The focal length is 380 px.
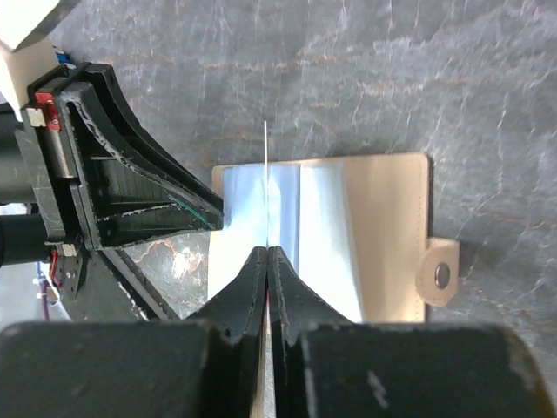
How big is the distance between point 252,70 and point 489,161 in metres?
0.160

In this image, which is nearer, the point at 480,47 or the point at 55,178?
the point at 480,47

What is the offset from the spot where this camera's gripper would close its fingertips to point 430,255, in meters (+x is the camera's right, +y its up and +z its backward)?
(0.073, -0.004, -0.022)

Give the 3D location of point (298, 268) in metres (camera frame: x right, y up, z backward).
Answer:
(0.012, -0.036, -0.225)

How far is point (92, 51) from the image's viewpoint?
415mm

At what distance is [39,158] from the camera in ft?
0.629

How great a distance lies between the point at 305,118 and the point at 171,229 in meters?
0.113

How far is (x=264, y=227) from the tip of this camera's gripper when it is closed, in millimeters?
92

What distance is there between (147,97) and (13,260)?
0.276m

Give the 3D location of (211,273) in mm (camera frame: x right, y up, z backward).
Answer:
(-50, -48, -282)

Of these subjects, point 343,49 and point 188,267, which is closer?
point 343,49

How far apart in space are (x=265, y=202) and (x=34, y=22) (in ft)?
0.490

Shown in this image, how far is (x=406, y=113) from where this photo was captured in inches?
7.42

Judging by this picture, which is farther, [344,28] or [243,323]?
[344,28]

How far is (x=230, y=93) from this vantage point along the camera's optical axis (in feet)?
0.888

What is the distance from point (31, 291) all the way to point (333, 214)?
1.869 ft

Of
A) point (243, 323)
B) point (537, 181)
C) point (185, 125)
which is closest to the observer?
point (243, 323)

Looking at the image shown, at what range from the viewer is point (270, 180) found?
235 mm

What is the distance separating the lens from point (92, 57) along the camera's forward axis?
1.361 ft

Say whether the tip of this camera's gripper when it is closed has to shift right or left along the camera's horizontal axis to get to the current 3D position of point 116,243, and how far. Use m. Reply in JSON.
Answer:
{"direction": "left", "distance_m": 0.100}

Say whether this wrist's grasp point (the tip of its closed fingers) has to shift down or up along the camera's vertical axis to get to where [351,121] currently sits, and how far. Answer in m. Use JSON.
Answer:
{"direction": "up", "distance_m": 0.066}

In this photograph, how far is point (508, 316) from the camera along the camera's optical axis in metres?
0.162

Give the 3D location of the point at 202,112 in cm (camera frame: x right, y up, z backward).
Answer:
(-5.9, 7.5, -29.2)

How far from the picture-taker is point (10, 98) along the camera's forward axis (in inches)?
7.06

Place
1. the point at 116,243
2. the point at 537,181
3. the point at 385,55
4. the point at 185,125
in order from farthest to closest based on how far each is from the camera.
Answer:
1. the point at 185,125
2. the point at 116,243
3. the point at 385,55
4. the point at 537,181

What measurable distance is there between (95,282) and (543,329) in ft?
1.364

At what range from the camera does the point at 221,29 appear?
27.5 cm
